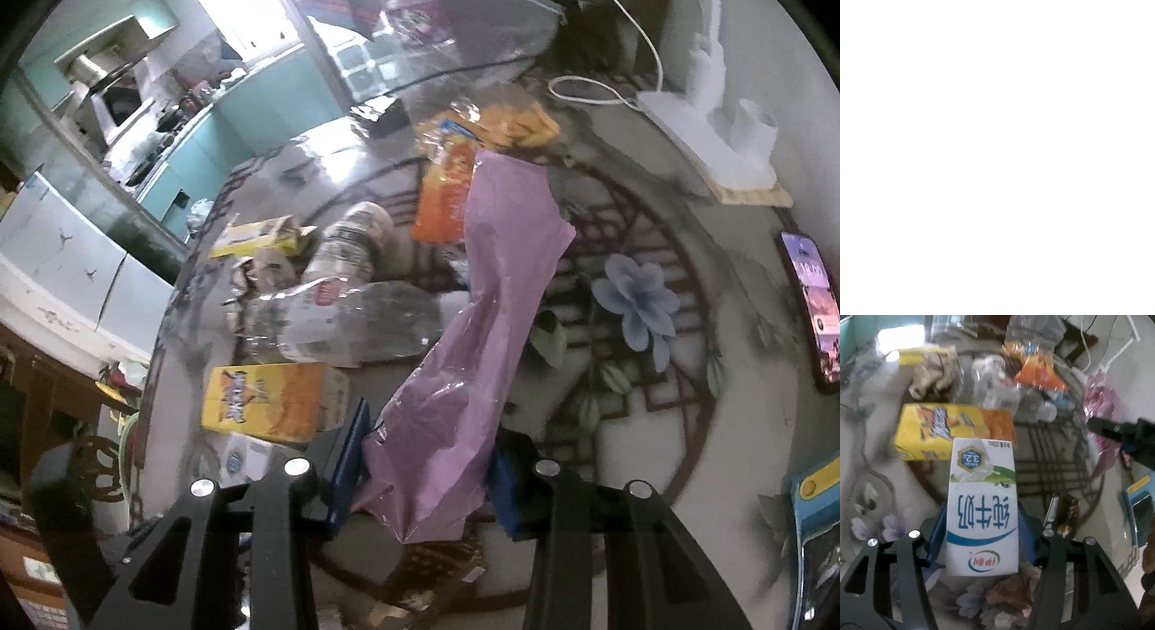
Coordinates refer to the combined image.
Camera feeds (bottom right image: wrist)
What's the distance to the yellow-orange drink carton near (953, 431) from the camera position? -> 0.143 meters
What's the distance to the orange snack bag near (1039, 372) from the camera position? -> 0.239 meters
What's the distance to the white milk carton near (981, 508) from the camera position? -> 0.101 meters
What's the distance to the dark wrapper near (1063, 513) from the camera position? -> 0.184 meters
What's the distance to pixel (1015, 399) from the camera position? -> 0.178 meters
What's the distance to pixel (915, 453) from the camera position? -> 0.137 meters
